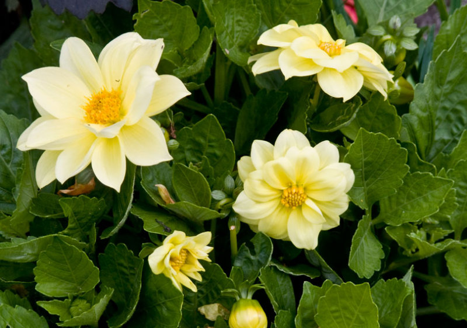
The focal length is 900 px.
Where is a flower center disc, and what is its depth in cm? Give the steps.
Position in the image: (103, 107)
Edges: (84, 119), (121, 93)
Apparent span = √((121 - 84)² + (119 - 93)²) = 45 px
True span ≈ 2.2 cm
Depth = focal length × true span / apparent span = 900 × 2.2 / 45 = 44.0 cm
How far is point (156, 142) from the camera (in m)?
0.406
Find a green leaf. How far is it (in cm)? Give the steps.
Position in the image: (121, 280)
Edges: (118, 244), (125, 321)
Apparent span = √((125 - 118)² + (321 - 244)²) = 77 px
True span ≈ 3.9 cm
Depth = focal length × true span / apparent span = 900 × 3.9 / 77 = 45.6 cm
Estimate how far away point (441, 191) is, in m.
0.449
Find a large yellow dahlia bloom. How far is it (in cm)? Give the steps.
Position in the image: (100, 110)
Edges: (36, 167), (163, 46)
Apparent span = √((163 - 36)² + (167 - 46)²) = 175 px
True span ≈ 8.3 cm
Depth = focal length × true span / apparent span = 900 × 8.3 / 175 = 42.7 cm
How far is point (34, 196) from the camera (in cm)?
45.5
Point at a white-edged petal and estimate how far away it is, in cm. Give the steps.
Position in the image: (58, 91)
Edges: (27, 73), (83, 110)
Apparent span = √((83 - 27)² + (110 - 73)²) = 67 px
True span ≈ 3.2 cm
Depth = focal length × true span / apparent span = 900 × 3.2 / 67 = 43.0 cm
